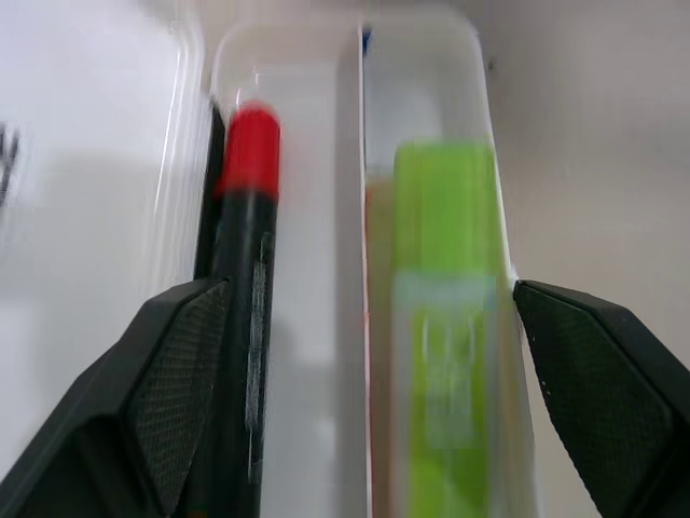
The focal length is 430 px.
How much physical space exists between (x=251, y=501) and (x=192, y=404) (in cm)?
3.4

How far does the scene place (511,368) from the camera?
98 millimetres

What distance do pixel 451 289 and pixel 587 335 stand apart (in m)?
0.03

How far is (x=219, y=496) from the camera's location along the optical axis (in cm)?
9.1

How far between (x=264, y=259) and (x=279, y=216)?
0.02m

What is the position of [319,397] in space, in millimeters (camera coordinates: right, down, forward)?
(-7, 36, 112)

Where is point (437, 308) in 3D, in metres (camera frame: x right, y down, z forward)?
(0.022, 0.012, 0.102)

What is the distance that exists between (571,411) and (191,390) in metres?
0.07

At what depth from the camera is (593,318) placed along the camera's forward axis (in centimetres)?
7.3

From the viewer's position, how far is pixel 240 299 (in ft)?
0.35

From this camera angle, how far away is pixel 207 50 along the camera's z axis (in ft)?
0.46

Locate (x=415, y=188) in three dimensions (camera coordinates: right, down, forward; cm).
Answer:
(1.9, -1.9, 11.4)

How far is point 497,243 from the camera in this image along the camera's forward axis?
0.11 metres

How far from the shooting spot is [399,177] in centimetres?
11.7

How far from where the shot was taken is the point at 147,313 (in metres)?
0.07

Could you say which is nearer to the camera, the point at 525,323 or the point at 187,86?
the point at 525,323

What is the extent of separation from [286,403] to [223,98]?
0.315 ft

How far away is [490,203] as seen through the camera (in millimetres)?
110

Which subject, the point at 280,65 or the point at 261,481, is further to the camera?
the point at 280,65

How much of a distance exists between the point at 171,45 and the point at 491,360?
0.433 feet
